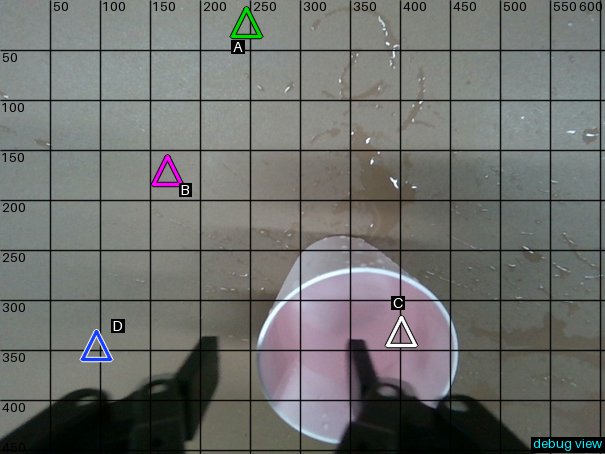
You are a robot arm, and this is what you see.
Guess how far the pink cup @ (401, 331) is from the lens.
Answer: about 7 inches
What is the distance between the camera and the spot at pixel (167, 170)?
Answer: about 8 inches
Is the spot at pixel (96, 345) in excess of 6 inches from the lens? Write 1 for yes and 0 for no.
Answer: 1
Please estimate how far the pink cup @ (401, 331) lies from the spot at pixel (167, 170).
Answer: about 6 inches
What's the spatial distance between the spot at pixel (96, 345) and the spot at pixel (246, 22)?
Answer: about 8 inches
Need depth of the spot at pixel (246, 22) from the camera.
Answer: about 7 inches
